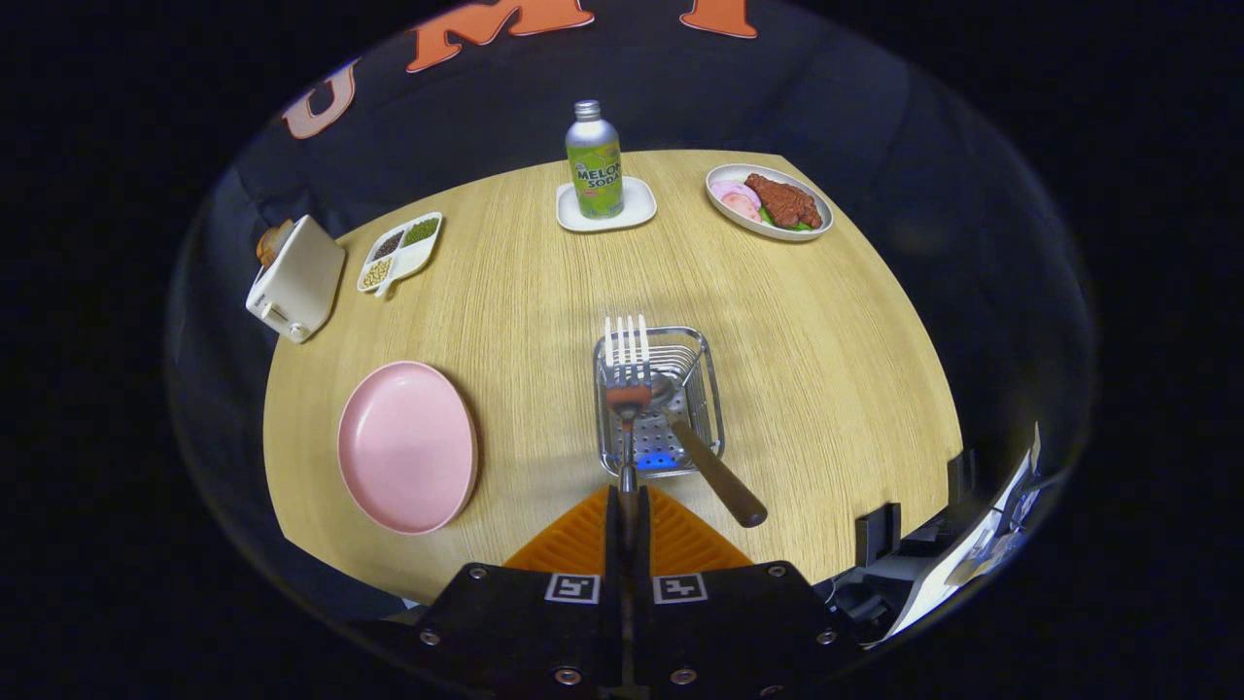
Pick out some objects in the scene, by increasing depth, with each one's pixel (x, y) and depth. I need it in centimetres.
1. metal wire basket: [659, 427], 26.8 cm
2. green soda bottle: [592, 144], 27.2 cm
3. pink plate: [406, 446], 27.3 cm
4. white divided dish: [404, 262], 38.2 cm
5. white divided dish: [639, 206], 40.4 cm

